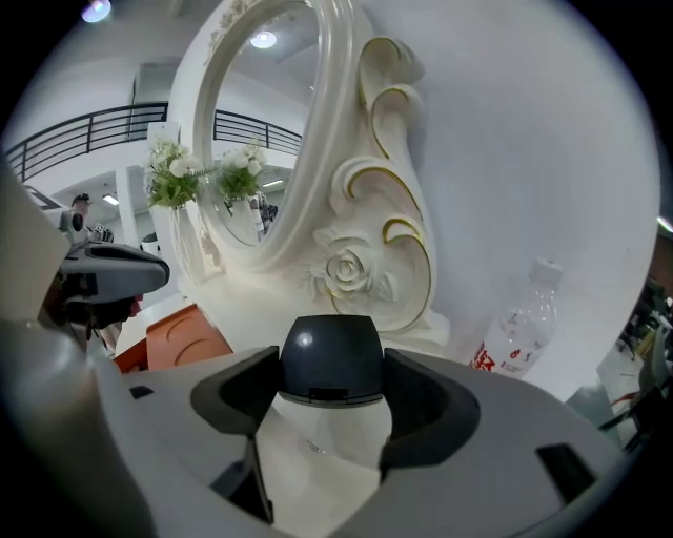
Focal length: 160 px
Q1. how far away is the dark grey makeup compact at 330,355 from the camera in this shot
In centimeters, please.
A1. 10.2 centimeters

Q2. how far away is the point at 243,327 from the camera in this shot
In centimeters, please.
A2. 23.4 centimeters

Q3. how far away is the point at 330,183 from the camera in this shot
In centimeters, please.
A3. 14.6 centimeters

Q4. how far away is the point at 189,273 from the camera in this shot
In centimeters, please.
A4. 35.0 centimeters

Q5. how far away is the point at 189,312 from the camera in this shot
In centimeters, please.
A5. 28.7 centimeters

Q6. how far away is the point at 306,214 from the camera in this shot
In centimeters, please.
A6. 17.1 centimeters

